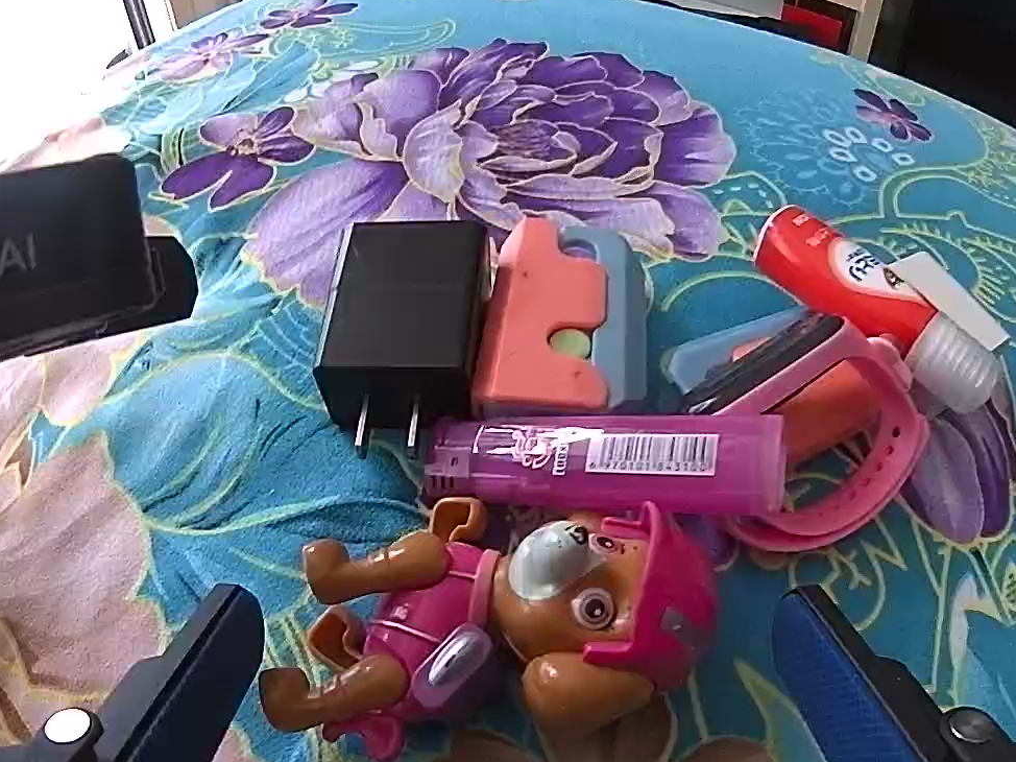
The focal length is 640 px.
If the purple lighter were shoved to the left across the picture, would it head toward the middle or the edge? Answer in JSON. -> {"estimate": "the middle"}
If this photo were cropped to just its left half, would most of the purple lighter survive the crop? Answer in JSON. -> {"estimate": "no"}
